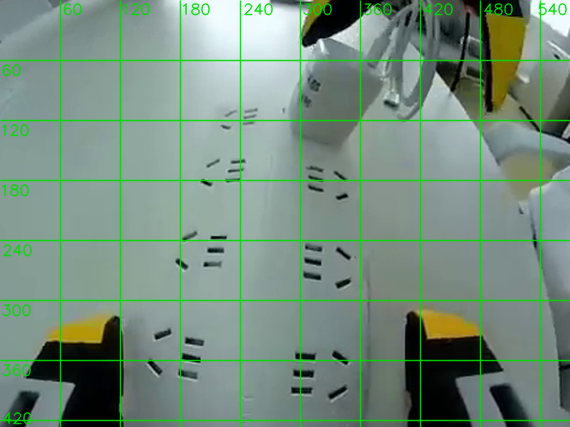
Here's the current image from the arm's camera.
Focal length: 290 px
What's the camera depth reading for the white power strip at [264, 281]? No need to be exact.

110 millimeters

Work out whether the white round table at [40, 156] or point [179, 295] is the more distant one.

the white round table at [40, 156]

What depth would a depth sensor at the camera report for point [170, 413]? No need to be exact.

82 millimeters

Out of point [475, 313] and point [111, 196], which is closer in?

point [475, 313]

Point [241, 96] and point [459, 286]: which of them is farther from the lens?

point [241, 96]

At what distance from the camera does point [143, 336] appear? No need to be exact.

100 millimeters

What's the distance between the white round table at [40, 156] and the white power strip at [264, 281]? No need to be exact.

223 millimeters

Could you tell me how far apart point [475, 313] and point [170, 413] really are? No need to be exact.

158 millimeters

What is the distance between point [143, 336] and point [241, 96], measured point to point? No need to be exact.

202 millimeters

